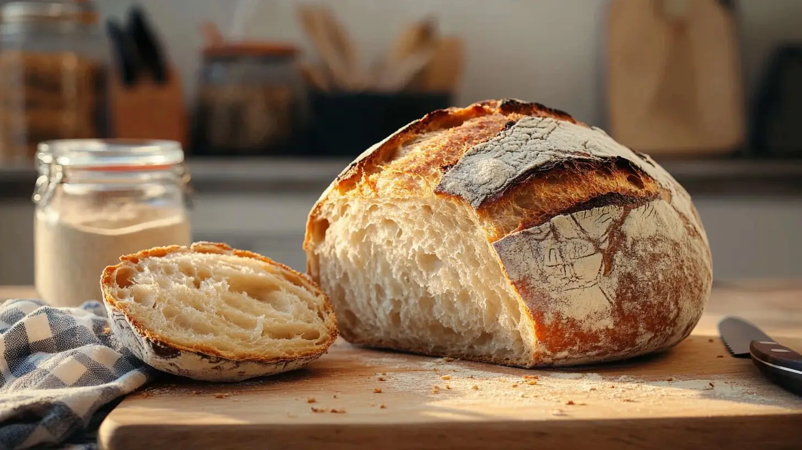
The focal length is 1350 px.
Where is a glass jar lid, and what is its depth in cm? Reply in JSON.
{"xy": [105, 160], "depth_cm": 90.9}
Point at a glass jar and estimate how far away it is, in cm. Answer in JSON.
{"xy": [103, 210], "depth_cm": 91.7}
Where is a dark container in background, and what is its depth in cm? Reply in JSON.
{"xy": [362, 119], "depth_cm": 138.4}
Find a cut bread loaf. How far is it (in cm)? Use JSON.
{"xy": [509, 241], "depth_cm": 77.1}
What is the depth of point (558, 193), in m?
0.788
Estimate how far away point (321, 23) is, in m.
1.383
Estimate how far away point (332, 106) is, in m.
1.388
